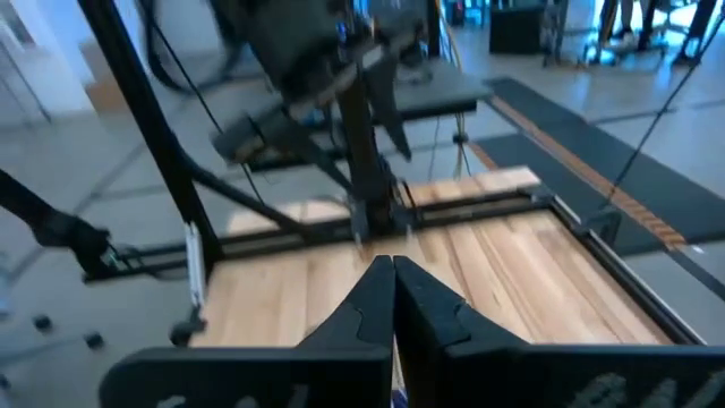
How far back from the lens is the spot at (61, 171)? The spot at (61, 171) appears at a camera distance of 136.7 in.
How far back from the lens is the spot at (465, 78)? The spot at (465, 78) appears at a camera distance of 45.2 in.
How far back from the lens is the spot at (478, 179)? The spot at (478, 179) appears at a camera distance of 36.4 in.
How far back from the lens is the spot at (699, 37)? The spot at (699, 37) appears at a camera distance of 153.6 in.
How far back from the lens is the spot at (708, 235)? The spot at (708, 235) appears at a camera distance of 71.4 in.
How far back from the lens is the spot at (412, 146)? The spot at (412, 146) appears at a camera distance of 120.0 in.
